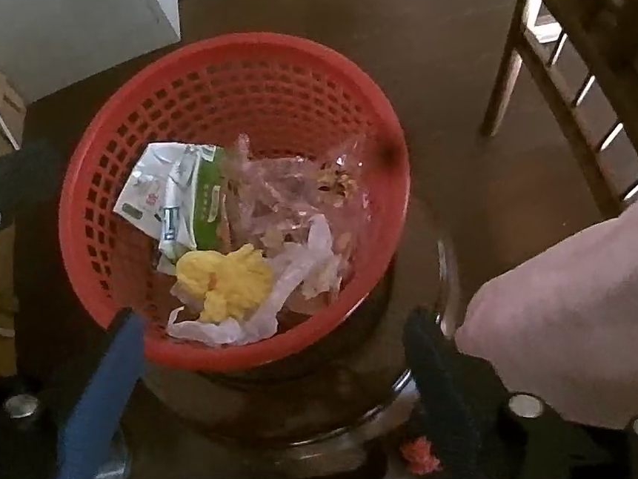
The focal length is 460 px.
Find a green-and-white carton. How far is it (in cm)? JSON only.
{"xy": [185, 198], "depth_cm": 27.2}
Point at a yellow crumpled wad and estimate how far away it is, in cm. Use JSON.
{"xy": [226, 282], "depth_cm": 25.3}
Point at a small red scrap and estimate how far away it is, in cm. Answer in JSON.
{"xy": [418, 453], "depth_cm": 61.9}
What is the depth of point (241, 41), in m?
0.285
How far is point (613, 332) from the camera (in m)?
0.118
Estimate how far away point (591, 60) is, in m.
0.411
